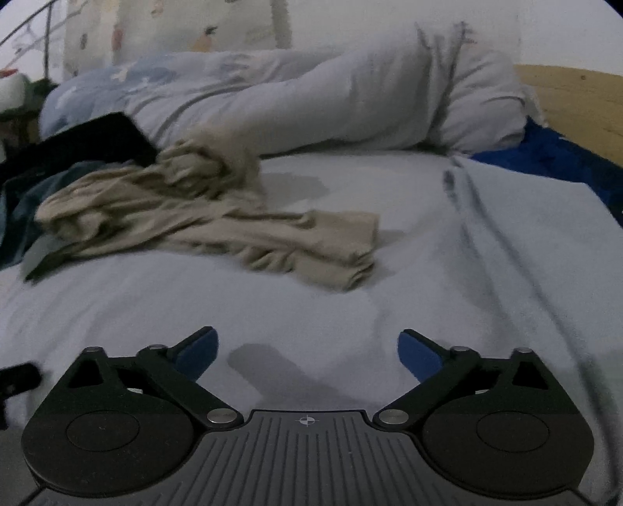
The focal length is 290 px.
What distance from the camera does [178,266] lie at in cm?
21.5

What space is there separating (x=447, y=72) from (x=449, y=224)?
1.560 ft

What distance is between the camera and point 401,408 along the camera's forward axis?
0.057m

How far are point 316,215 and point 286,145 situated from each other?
0.321 metres

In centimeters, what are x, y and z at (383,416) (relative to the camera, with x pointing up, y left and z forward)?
(-3.4, -1.6, 5.4)

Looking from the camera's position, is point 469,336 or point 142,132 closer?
point 469,336

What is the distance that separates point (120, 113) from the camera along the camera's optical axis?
17.88 inches

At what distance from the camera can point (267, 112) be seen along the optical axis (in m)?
0.465

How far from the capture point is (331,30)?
833 mm

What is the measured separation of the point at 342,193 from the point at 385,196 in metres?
0.055

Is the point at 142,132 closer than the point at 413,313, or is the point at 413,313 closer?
the point at 413,313

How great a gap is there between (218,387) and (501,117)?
2.377ft

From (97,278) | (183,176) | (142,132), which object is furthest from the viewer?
(142,132)

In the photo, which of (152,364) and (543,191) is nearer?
(152,364)

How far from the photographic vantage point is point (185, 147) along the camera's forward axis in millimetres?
270

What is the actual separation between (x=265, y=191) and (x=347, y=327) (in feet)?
0.808

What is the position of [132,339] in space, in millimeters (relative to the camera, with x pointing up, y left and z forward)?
(-50, 108, 149)

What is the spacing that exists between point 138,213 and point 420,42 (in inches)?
25.25

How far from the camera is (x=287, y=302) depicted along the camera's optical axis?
0.185m

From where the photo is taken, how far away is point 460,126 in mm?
563

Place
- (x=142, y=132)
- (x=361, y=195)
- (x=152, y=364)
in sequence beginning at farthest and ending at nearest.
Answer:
1. (x=142, y=132)
2. (x=361, y=195)
3. (x=152, y=364)

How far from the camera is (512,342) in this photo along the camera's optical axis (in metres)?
0.143

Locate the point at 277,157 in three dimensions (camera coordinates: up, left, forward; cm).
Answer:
(18.6, 5.8, 51.6)
